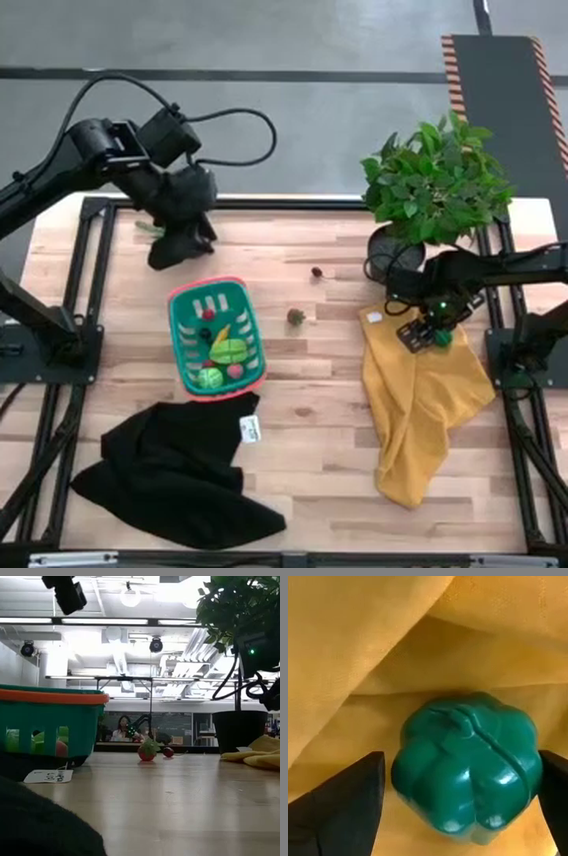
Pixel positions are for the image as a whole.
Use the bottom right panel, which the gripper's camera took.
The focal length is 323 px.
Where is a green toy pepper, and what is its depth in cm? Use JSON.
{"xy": [468, 766], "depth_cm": 8.7}
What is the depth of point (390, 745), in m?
0.128
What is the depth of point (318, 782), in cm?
12.6
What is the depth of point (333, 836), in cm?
6.5
